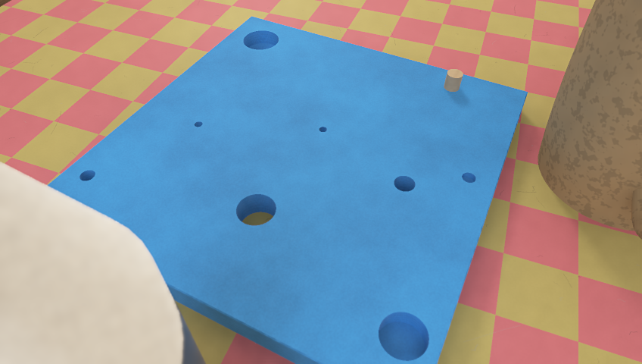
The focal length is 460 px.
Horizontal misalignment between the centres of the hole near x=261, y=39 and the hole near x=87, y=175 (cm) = 15.0
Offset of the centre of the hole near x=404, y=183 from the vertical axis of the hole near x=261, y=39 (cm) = 15.8
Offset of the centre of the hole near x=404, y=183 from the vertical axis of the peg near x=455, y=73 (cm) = 8.9
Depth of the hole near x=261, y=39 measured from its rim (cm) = 1.0
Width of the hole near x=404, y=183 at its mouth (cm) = 1.1
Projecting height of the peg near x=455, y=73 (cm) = 1.0
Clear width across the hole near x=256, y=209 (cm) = 1.9
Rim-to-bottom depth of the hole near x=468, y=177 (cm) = 0.3
